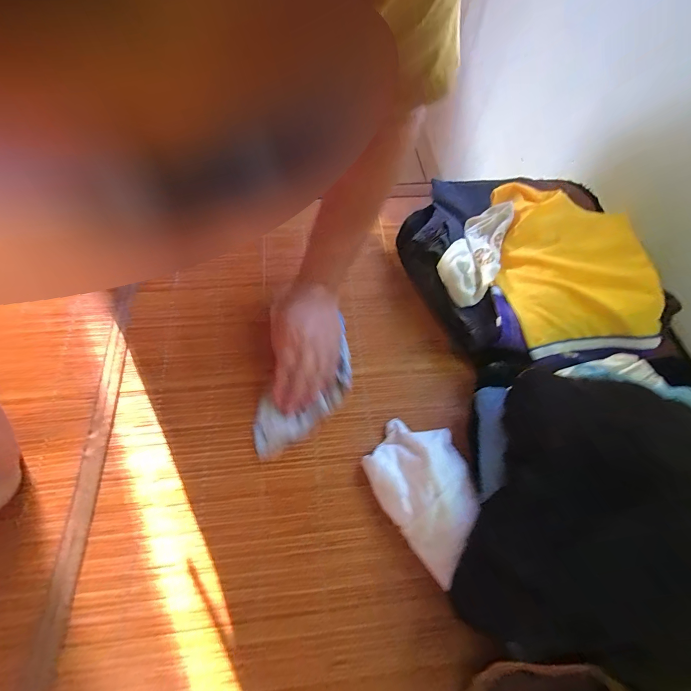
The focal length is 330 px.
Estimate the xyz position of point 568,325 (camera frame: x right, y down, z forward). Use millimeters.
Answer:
(264, -24, 391)

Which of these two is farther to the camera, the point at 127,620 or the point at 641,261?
the point at 641,261

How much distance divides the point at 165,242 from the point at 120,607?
1.367 feet

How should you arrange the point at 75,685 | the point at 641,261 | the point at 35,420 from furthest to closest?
1. the point at 641,261
2. the point at 35,420
3. the point at 75,685

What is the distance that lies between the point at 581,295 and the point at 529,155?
656 millimetres

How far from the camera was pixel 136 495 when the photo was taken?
13.50 inches

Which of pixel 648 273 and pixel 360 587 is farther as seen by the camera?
pixel 648 273

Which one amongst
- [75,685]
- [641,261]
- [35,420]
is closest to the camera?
[75,685]

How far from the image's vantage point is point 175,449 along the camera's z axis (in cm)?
36.2

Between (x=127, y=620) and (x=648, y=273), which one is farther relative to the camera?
(x=648, y=273)

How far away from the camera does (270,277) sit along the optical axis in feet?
1.53

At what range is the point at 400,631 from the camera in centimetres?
28.8

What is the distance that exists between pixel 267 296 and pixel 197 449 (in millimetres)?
213

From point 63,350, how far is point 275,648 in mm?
401

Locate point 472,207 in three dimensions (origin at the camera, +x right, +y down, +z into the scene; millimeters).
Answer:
(179, -195, 466)

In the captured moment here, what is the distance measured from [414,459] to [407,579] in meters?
0.11

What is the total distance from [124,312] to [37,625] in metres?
0.32

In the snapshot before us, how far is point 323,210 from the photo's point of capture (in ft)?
1.19

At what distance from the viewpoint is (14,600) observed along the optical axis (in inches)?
11.68

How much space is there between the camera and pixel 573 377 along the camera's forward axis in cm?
34.0

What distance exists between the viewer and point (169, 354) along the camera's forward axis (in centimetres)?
41.2

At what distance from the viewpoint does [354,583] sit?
30.9 centimetres

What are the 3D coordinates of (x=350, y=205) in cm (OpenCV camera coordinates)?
(0.5, -14.9, 35.3)
